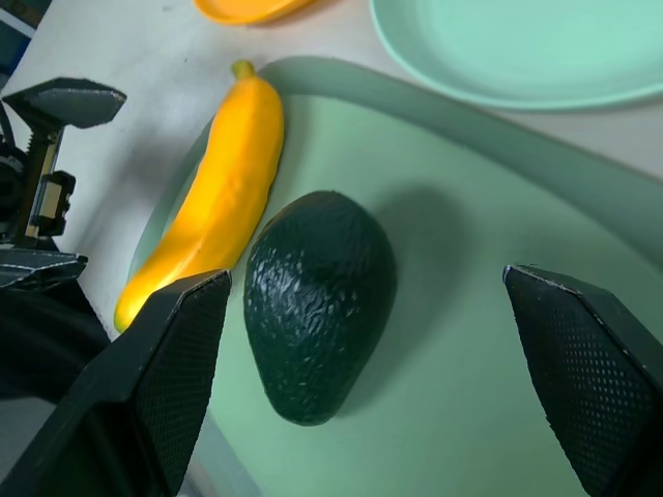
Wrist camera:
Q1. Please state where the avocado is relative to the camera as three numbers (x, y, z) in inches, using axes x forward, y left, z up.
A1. (5.5, 0.1, -0.3)

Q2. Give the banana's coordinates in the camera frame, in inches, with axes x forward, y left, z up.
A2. (7.9, 2.3, 0.2)

